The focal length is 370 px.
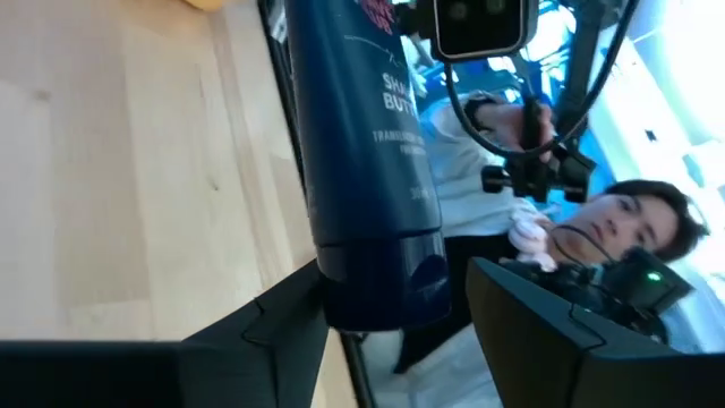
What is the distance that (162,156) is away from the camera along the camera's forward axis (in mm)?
272

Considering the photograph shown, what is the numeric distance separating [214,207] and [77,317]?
4.88 inches

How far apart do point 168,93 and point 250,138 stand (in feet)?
0.291

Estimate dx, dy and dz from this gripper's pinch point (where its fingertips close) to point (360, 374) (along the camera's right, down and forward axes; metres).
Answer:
(-0.015, 0.153, 0.267)

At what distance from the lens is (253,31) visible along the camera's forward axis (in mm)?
454

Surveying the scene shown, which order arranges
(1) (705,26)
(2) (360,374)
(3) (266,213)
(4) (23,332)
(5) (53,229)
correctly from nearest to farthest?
1. (4) (23,332)
2. (5) (53,229)
3. (3) (266,213)
4. (2) (360,374)
5. (1) (705,26)

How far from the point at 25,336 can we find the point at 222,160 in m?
0.187

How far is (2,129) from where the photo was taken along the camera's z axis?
19.3 centimetres

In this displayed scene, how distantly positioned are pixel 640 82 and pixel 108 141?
12.078ft

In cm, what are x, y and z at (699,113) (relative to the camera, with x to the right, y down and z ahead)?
(250.6, -70.2, 272.5)

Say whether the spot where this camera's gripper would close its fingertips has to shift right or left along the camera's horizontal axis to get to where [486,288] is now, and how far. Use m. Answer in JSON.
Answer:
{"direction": "right", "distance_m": 0.020}

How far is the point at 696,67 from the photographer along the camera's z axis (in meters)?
2.714

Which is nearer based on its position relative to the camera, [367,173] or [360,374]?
[367,173]

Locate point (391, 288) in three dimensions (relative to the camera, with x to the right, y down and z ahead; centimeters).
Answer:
(0.5, 1.7, 7.6)

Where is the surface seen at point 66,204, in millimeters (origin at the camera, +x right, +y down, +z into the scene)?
(-169, -2, 205)

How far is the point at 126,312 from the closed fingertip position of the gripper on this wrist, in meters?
0.185

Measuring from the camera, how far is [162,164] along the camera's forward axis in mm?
269

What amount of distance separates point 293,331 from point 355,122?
0.044m

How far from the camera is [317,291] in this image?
8.3 cm

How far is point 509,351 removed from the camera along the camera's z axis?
0.265 feet

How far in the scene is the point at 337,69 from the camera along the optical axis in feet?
0.263

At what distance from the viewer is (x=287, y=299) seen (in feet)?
0.244

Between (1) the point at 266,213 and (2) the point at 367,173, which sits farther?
(1) the point at 266,213

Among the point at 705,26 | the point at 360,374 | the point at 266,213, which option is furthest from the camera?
the point at 705,26

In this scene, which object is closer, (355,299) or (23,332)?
(355,299)

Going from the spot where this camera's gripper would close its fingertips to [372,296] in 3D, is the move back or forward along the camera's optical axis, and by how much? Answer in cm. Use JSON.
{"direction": "back", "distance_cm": 3.3}

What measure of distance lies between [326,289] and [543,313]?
4.5 centimetres
